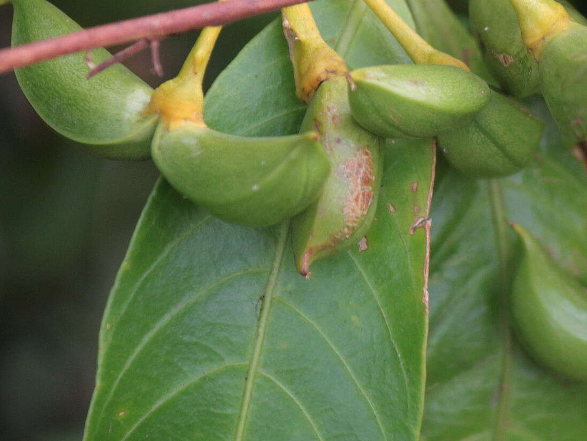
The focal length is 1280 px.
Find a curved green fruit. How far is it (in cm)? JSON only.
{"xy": [342, 180], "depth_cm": 20.9}
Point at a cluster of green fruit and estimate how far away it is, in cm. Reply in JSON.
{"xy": [506, 135], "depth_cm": 21.9}
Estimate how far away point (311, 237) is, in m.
0.21
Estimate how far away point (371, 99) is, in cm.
20.3
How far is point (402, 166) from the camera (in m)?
0.23
